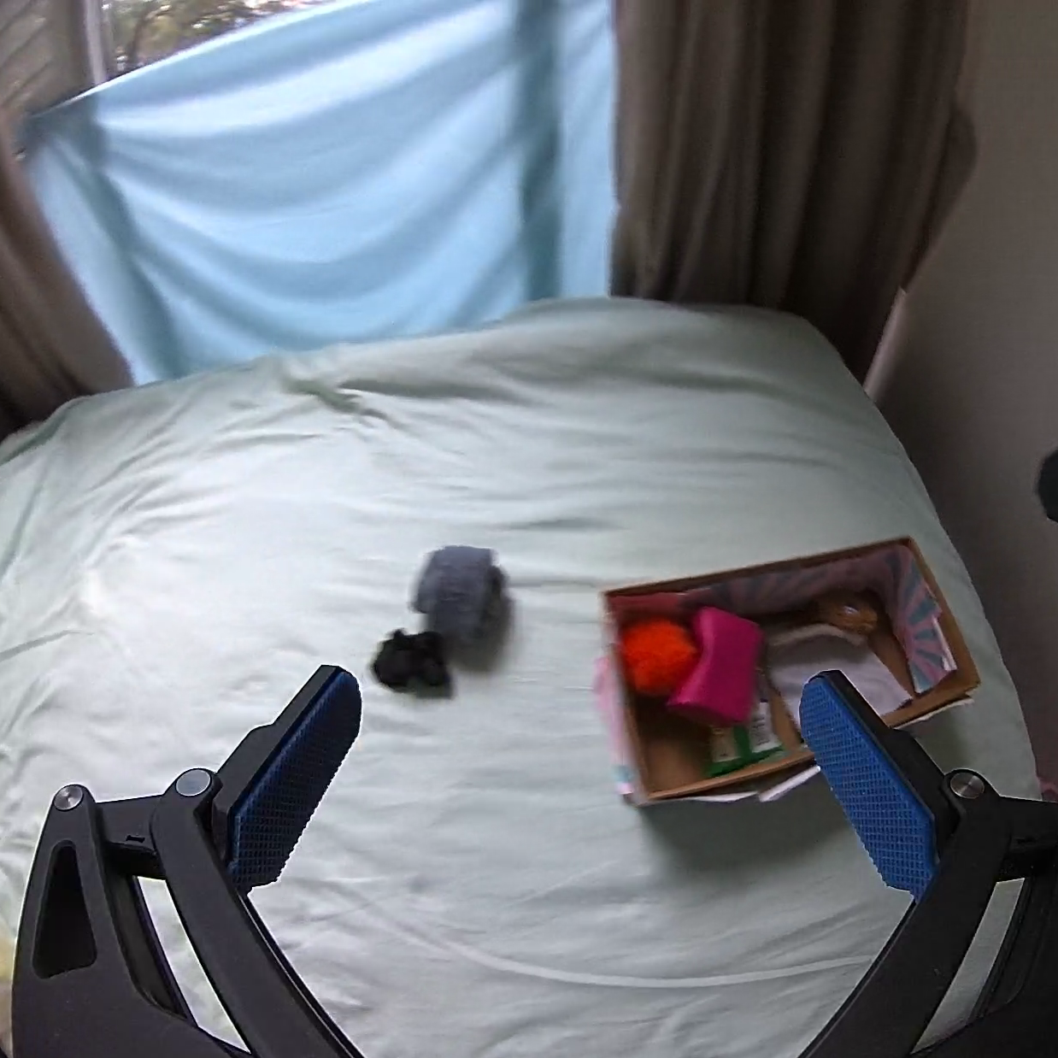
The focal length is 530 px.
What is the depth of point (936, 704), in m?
0.349
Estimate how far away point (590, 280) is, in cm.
100.7
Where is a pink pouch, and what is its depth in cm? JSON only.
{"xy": [717, 692], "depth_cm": 39.6}
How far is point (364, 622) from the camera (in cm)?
51.5
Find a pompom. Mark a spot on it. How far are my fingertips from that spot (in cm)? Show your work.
Where the fingertips would meet: at (581, 662), depth ≈ 13.1 cm
Pompom: at (660, 654), depth ≈ 42.1 cm
Ahead = object depth − fingertip depth = 42.1 − 13.1 = 29.0 cm
Right of the fingertips ≈ 6.4 cm
Down from the fingertips ≈ 7.1 cm
Distance = √(ahead² + right² + down²) = √(29.0² + 6.4² + 7.1²) = 30.5 cm
